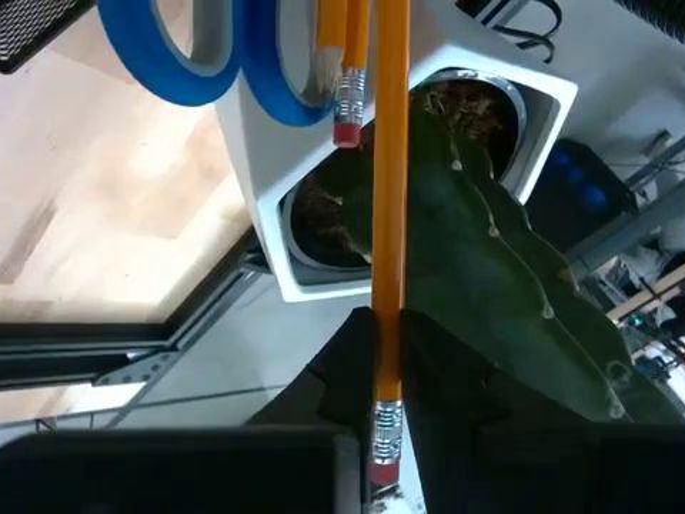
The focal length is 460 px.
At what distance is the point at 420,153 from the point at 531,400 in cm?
12.0

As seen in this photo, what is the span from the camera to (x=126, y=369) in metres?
0.443

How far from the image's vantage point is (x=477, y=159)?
18.5 centimetres

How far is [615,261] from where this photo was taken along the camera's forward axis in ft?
7.994

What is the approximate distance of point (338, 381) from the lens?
70mm

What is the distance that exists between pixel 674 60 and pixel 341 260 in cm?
262.7

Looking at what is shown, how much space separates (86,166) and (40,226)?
5.5 centimetres

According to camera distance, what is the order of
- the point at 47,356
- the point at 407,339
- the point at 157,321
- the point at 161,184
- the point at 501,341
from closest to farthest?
the point at 407,339 → the point at 501,341 → the point at 161,184 → the point at 47,356 → the point at 157,321

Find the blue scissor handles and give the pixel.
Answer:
(176, 64)

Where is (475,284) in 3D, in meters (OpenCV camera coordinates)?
(0.044, 0.009, 0.151)

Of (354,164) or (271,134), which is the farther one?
(354,164)

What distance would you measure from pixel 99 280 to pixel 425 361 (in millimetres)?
345

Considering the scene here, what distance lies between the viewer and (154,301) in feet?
1.351

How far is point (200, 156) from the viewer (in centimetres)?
30.4

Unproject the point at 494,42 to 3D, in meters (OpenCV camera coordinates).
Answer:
(0.053, -0.075, 0.160)

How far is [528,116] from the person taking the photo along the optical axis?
0.185 meters

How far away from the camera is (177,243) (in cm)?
36.5

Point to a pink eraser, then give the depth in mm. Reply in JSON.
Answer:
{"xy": [346, 127], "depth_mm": 115}

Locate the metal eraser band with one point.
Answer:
(387, 429)

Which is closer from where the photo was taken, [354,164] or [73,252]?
[354,164]
